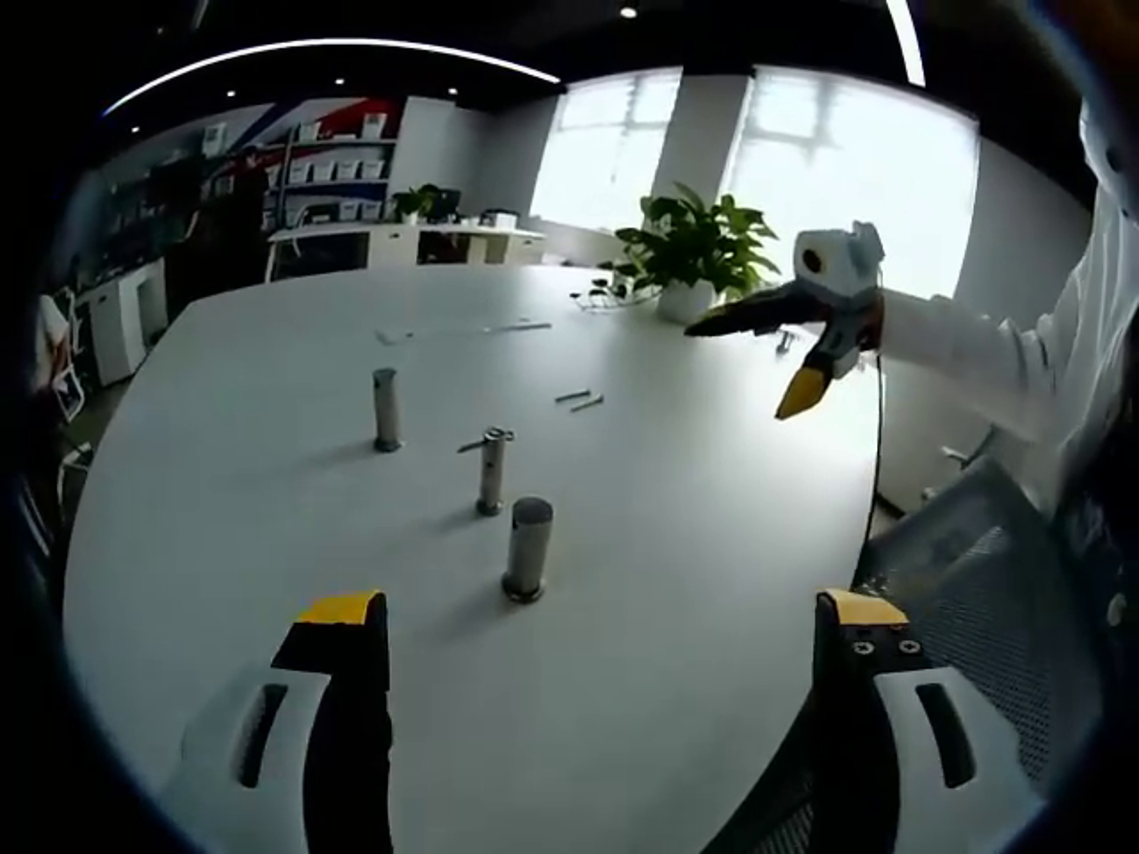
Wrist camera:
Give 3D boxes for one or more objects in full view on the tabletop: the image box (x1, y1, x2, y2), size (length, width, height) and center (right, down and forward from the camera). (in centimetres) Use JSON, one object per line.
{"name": "metal cylinder", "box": [502, 496, 553, 603], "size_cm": [2.0, 1.7, 6.5], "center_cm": [-2.3, 6.8, 18.9]}

